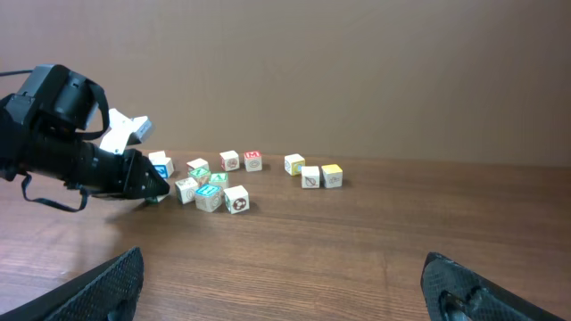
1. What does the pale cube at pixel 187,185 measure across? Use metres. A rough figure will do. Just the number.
0.04
